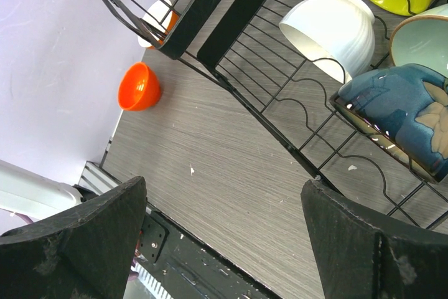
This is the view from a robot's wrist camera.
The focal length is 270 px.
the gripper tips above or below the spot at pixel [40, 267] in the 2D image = above
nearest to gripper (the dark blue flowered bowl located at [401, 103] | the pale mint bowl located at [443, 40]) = the dark blue flowered bowl
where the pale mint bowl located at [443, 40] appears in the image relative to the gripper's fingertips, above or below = above
